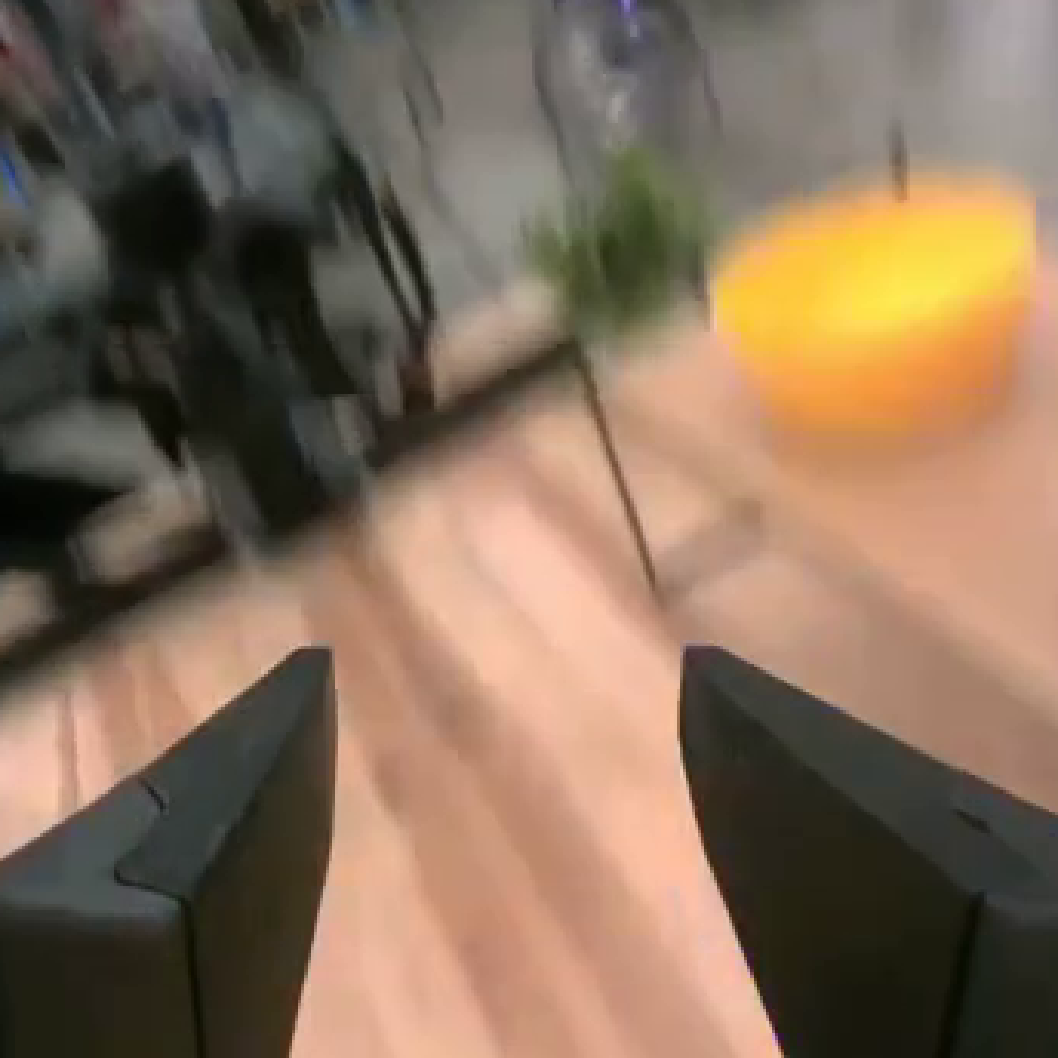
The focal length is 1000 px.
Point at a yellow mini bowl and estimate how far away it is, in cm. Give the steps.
Pixel: (850, 339)
Endpoints: (715, 307), (1028, 307)
Size in the image = 1028 - 715 = 313 px
True size ≈ 11.4 cm
Distance from the camera = focal length * true size / size in the image = 1000 * 11.4 / 313 = 36.4 cm
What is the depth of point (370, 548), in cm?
74.0
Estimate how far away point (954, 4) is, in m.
3.549
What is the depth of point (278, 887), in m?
0.079
